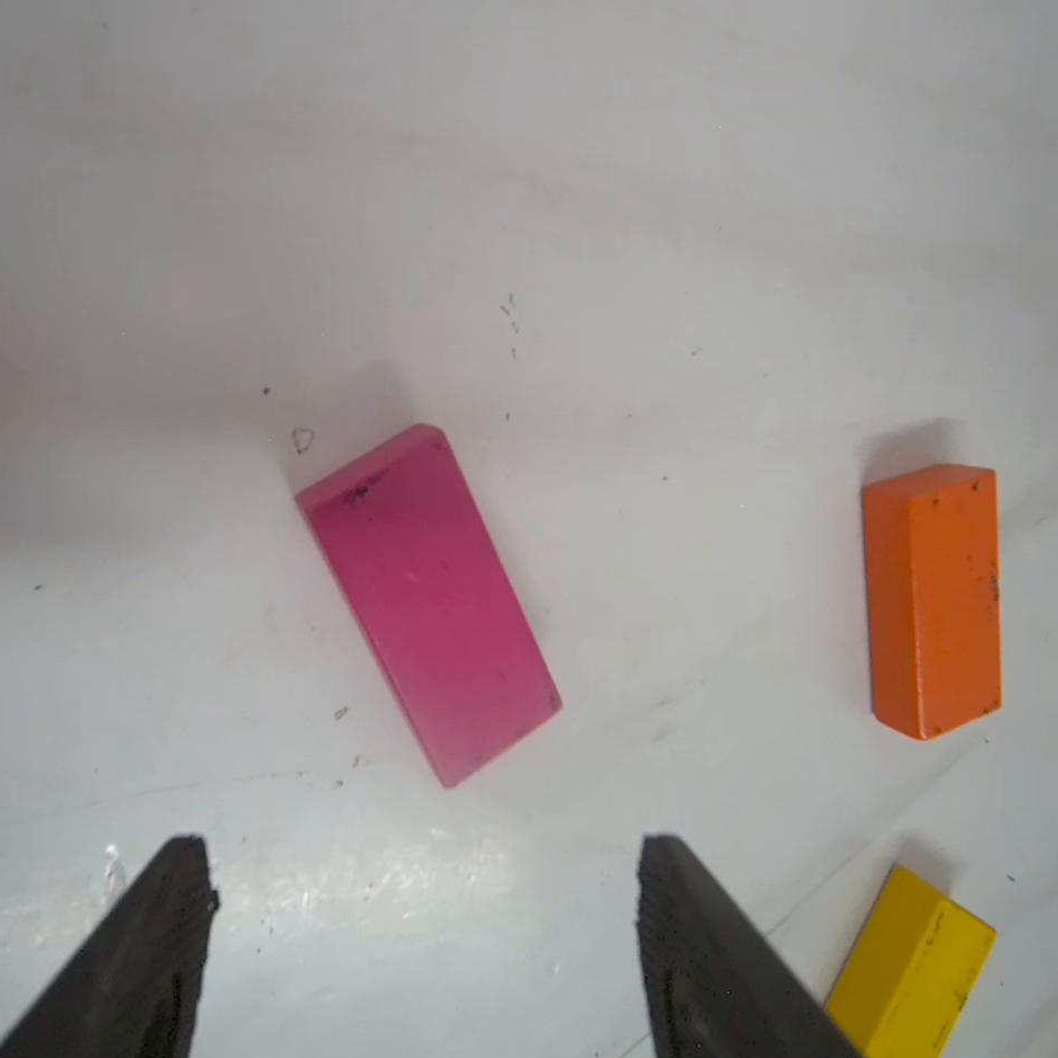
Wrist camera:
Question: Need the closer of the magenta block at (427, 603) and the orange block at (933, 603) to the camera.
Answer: the magenta block

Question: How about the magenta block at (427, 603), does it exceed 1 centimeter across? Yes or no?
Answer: yes

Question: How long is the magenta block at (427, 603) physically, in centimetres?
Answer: ~6.1 centimeters

